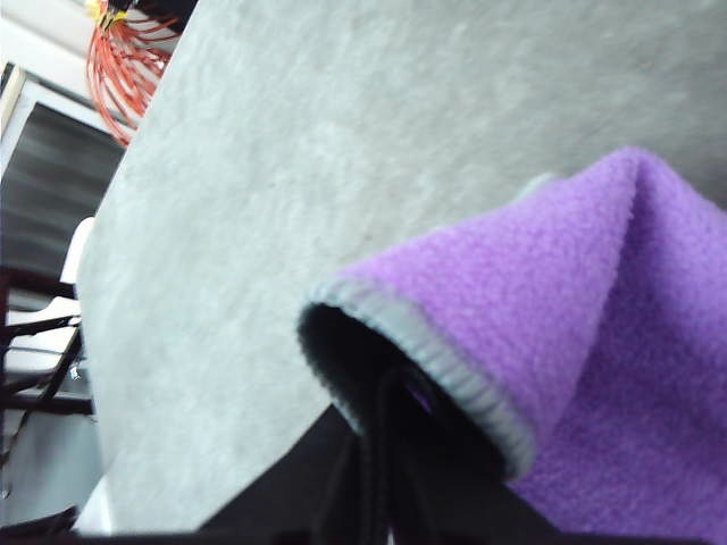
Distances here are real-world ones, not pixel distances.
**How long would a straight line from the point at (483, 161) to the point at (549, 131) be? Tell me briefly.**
Around 28 mm.

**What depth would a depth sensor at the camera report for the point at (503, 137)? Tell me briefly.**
Its depth is about 206 mm.

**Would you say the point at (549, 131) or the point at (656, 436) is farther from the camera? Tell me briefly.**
The more distant is the point at (549, 131).

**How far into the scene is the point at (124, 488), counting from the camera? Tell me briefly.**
Close to 357 mm.

